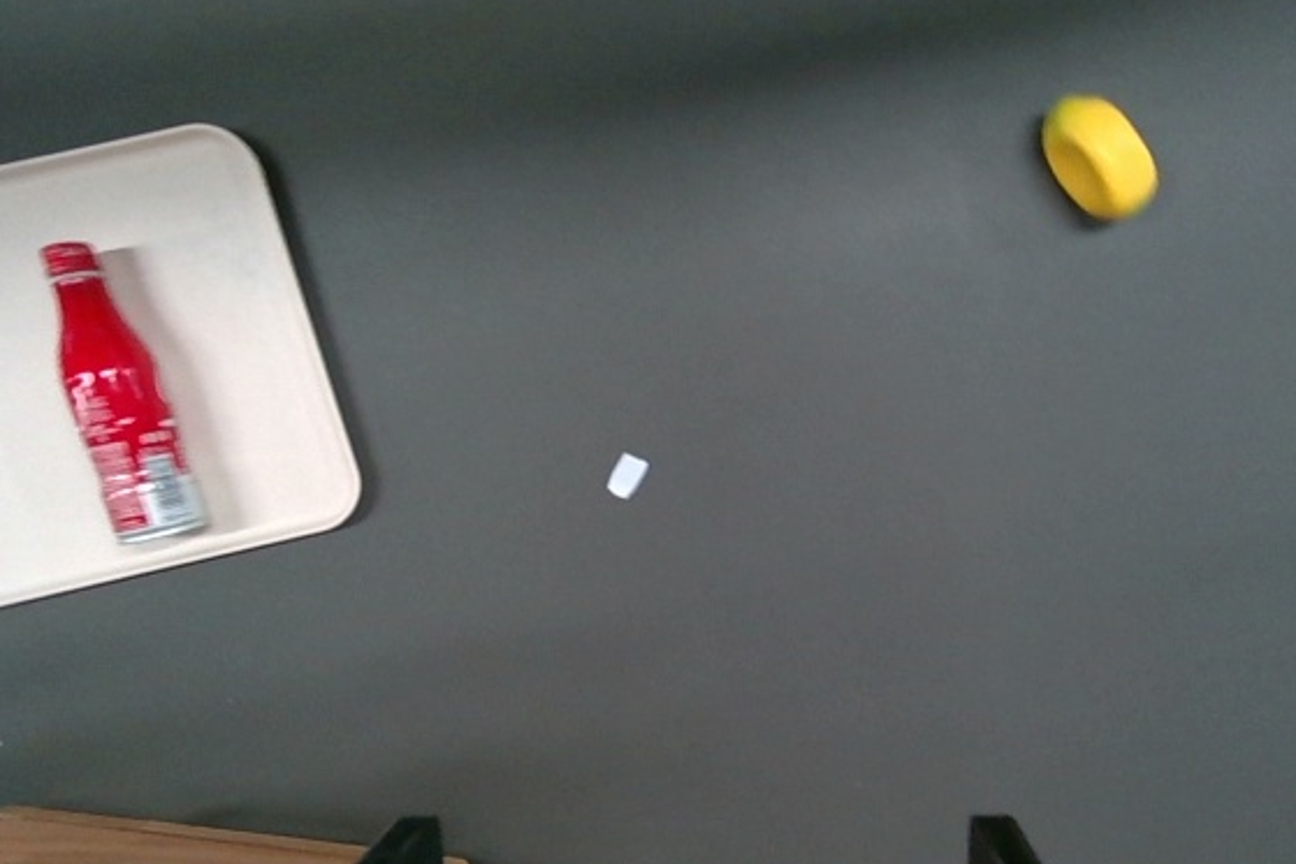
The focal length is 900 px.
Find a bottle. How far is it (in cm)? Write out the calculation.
Pixel: (121, 411)
Endpoints: (65, 244), (164, 536)
Size in the image = √((164 − 65)² + (536 − 244)²) = 308 px
Real size ≈ 19.3 cm
Distance from the camera = focal length × real size ÷ size in the image = 900 × 19.3 ÷ 308 = 56.4 cm
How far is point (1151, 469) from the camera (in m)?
0.662
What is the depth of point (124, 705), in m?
0.630
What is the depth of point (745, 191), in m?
0.605
